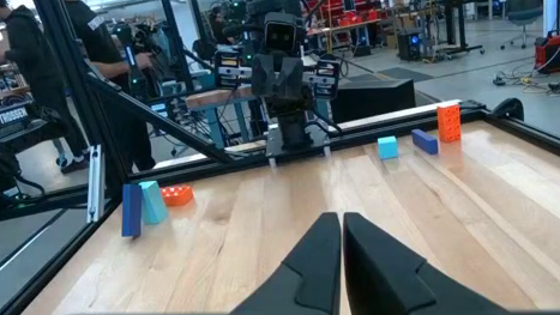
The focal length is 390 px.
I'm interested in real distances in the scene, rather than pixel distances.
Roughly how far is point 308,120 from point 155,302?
0.46 m

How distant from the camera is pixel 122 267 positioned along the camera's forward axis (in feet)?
1.66

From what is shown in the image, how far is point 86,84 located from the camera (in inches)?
28.19

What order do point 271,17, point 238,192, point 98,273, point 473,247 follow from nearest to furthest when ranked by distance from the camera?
1. point 473,247
2. point 98,273
3. point 271,17
4. point 238,192

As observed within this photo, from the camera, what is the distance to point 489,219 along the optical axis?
414mm

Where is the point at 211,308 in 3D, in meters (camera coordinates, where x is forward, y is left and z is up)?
(0.384, 0.066, -0.148)

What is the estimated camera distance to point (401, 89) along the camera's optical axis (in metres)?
2.53

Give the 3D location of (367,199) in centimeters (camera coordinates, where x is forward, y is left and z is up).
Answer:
(53.0, -12.2, -5.8)

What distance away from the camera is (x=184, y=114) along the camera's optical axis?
2.12 m

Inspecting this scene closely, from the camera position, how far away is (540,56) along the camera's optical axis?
4075 millimetres

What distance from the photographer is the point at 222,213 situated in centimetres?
59.3

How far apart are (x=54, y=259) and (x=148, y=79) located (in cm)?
168.1

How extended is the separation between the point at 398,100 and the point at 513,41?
175.20 inches

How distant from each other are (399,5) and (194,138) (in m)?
5.27

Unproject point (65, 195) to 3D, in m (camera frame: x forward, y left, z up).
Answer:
(0.806, 0.427, -0.077)

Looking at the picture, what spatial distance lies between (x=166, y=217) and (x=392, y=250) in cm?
59.2

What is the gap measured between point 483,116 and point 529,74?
4120 mm

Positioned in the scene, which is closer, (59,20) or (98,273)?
(98,273)

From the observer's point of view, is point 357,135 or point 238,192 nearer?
point 238,192

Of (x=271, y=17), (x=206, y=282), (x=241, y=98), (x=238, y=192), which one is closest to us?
(x=206, y=282)

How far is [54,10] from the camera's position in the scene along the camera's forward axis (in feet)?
2.22

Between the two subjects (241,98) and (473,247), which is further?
(241,98)

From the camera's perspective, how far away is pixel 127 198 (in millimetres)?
580
